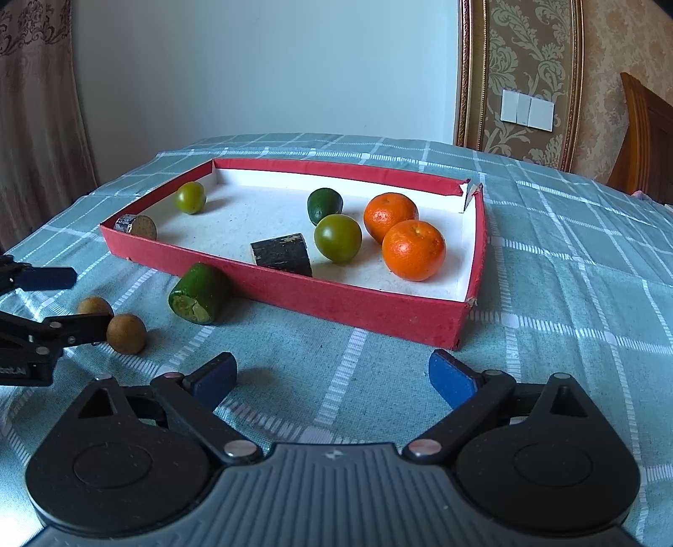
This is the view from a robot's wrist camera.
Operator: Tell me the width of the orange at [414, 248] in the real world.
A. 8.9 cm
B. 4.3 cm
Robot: B
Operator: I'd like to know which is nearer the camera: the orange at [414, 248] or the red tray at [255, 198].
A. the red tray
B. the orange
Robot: B
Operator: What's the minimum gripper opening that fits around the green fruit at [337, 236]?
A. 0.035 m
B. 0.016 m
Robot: A
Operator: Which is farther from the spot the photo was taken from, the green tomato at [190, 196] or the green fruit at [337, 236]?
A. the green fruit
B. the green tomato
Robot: B
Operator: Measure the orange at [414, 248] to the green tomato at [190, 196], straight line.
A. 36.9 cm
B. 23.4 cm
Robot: B
